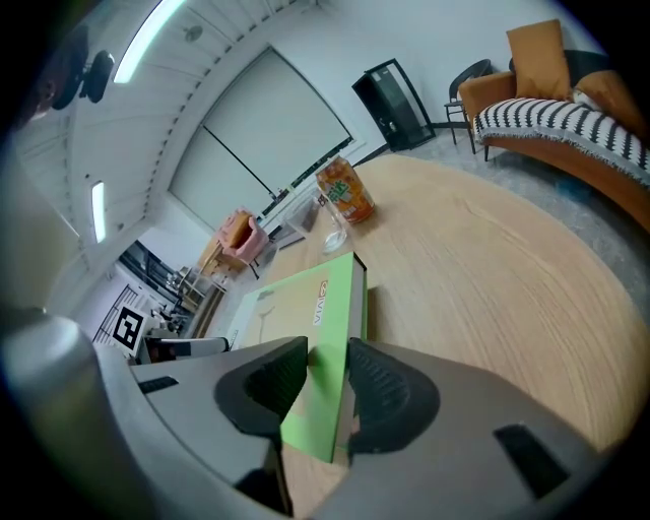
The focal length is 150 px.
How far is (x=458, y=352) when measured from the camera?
8.8 centimetres

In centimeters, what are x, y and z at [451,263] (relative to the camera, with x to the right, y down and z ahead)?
(12.4, 0.0, 13.3)

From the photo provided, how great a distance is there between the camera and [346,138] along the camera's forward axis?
88.93 inches

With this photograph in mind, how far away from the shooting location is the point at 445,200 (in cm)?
18.1

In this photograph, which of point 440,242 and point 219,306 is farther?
point 219,306

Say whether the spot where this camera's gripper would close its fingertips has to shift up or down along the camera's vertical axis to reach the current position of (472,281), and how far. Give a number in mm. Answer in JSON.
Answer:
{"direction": "up", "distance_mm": 36}

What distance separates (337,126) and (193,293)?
553.8 centimetres

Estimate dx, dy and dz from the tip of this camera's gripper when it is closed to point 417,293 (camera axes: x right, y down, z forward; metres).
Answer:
(0.095, -0.023, 0.034)

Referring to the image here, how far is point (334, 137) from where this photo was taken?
88.30 inches

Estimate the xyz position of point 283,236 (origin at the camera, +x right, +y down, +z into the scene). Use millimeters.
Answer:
(-147, -86, 472)

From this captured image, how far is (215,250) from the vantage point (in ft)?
8.33

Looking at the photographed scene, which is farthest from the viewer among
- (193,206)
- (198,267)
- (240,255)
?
(198,267)

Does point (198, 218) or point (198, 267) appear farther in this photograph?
point (198, 267)

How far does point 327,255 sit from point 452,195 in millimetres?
229

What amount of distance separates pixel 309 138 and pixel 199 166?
2293 millimetres

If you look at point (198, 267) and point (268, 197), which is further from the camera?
point (198, 267)

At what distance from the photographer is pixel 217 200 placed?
2760 millimetres

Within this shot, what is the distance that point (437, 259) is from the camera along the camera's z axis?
146mm

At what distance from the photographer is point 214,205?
2816 millimetres

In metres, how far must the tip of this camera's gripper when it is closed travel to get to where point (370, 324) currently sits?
0.07

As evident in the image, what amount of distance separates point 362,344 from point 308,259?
260mm

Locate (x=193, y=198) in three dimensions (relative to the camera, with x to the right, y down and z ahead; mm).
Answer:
(-3079, -1459, 2626)

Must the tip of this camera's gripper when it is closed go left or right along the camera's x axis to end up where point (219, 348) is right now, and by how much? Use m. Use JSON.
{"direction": "left", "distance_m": 0.150}

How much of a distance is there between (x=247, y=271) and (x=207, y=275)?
1254 millimetres

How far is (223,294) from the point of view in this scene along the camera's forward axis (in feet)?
10.60

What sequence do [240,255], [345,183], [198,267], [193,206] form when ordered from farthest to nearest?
[198,267] > [193,206] > [240,255] > [345,183]

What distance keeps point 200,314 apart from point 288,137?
4076mm
